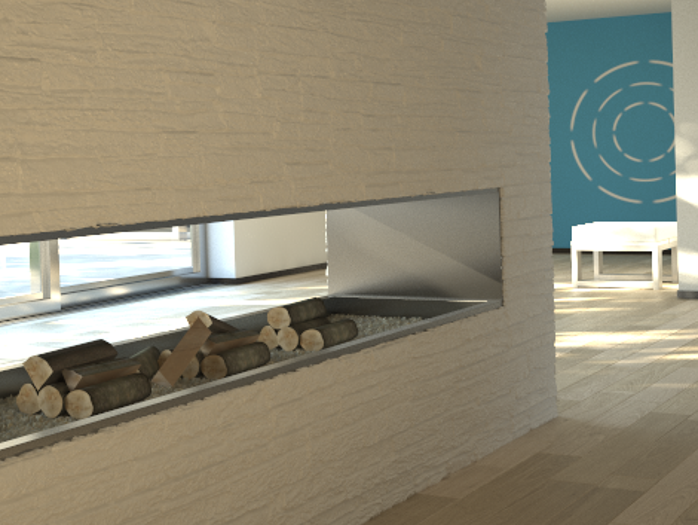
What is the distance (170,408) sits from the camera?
288cm

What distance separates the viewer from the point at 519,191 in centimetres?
474

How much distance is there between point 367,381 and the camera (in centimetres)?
370

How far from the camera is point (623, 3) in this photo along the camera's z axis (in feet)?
36.9

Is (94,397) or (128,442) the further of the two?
(94,397)

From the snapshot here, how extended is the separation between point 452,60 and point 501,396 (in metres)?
1.18

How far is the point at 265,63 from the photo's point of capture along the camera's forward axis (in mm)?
3191

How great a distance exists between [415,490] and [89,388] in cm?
129

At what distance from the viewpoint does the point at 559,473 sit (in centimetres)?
423

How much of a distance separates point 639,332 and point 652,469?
10.3 feet

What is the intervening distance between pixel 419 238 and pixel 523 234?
14.5 inches

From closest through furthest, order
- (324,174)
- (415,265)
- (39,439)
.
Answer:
(39,439) < (324,174) < (415,265)

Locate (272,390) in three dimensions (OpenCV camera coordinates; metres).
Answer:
(-0.19, 0.31, 3.24)

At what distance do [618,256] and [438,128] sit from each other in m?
8.49

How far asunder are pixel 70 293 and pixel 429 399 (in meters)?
5.44

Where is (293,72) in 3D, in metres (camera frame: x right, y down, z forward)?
(-0.14, -0.48, 3.31)

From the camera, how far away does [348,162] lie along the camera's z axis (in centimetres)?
358

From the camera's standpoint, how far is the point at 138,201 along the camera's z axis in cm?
274

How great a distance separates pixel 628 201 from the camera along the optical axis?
40.9 ft

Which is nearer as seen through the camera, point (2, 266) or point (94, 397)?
point (94, 397)

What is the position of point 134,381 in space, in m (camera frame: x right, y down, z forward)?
(-0.52, 0.29, 3.17)

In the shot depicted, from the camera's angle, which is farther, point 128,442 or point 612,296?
point 612,296

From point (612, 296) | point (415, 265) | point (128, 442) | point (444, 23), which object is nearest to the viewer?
point (128, 442)
